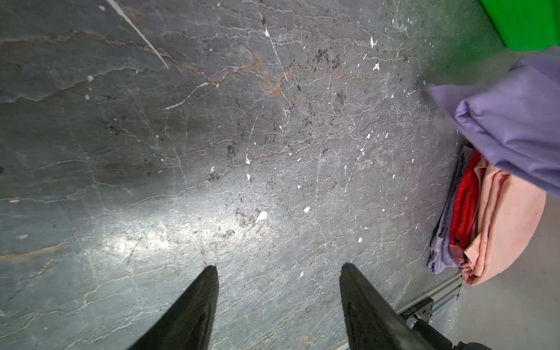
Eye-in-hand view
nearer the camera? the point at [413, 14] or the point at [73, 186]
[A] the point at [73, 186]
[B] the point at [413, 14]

[A] the point at [73, 186]

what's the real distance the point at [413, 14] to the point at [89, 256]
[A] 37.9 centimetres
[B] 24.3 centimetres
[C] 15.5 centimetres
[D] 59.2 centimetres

[A] 37.9 centimetres

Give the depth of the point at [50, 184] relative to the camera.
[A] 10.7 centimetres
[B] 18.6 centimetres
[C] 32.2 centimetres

[A] 10.7 centimetres

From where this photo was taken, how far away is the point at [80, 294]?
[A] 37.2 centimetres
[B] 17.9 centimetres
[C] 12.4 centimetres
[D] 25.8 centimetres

[C] 12.4 centimetres

